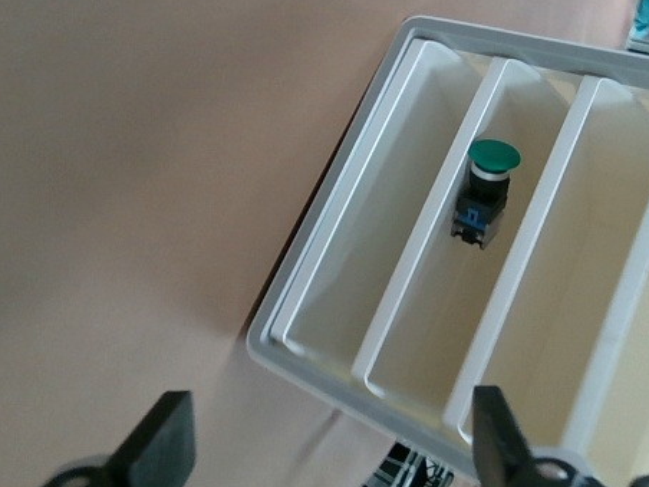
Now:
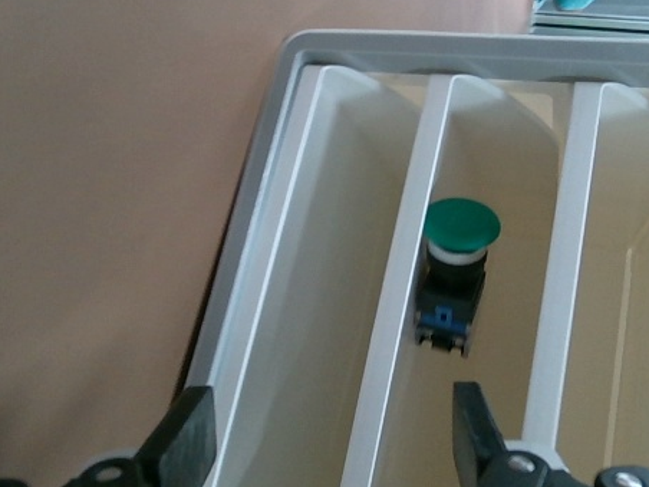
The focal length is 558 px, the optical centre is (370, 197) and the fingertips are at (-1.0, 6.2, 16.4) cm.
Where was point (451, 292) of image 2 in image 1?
[481, 200]
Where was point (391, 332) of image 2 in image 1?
[431, 216]
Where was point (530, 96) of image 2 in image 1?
[560, 83]
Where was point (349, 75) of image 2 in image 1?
[442, 50]
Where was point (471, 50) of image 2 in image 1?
[525, 45]
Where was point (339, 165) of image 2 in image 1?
[422, 112]
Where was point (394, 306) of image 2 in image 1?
[437, 199]
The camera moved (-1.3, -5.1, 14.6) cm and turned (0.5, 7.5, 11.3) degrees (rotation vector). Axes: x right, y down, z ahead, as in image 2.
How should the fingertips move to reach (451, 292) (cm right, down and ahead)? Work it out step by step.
Same point in image 1: (481, 200)
Lens distortion: small
With the camera's turn undone = (481, 200) rotated by (-0.5, -7.5, -11.3) degrees = (406, 190)
Disparity in y = 190 - 292 = -102 px
Pixels from centre = 190 - 197 = -7 px
Depth = (focal length * move down - pixels from centre * move ahead) / disparity = (558 * (-5.1) - (-7) * 14.6) / (-102) = (-2845.8 - (-102.2)) / (-102) = -2743.6 / (-102) = 26.9 cm
Right of the camera = (x - centre x) * depth / focal length = (451 - 370) * 26.9 / 558 = 3.9 cm
Down from the camera = (y - centre y) * depth / focal length = (292 - 197) * 26.9 / 558 = 4.6 cm
From the fingertips = (right, down, depth) - fingertips = (3.9, 4.6, 26.9) - (-1.0, 6.2, 16.4) = (4.9, -1.6, 10.5) cm
If I closed now, would that point be between the fingertips? no
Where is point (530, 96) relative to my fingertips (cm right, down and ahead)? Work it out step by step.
Same point in image 1: (560, 83)
Lens distortion: small
With the camera's turn undone = (560, 83) rotated by (-0.5, -7.5, -11.3) degrees = (457, 65)
Disparity in x = 457 - 530 = -73 px
Pixels from centre = 457 - 370 = 87 px
Depth = (focal length * move right - pixels from centre * move ahead) / disparity = (558 * (-1.3) - 87 * 14.6) / (-73) = (-725.4 - 1270.2) / (-73) = -1995.6 / (-73) = 27.3 cm
Right of the camera = (x - centre x) * depth / focal length = (530 - 370) * 27.3 / 558 = 7.8 cm
Down from the camera = (y - centre y) * depth / focal length = (96 - 197) * 27.3 / 558 = -4.9 cm
From the fingertips = (right, down, depth) - fingertips = (7.8, -4.9, 27.3) - (-1.0, 6.2, 16.4) = (8.8, -11.1, 10.9) cm
If I closed now, would that point be between the fingertips? no
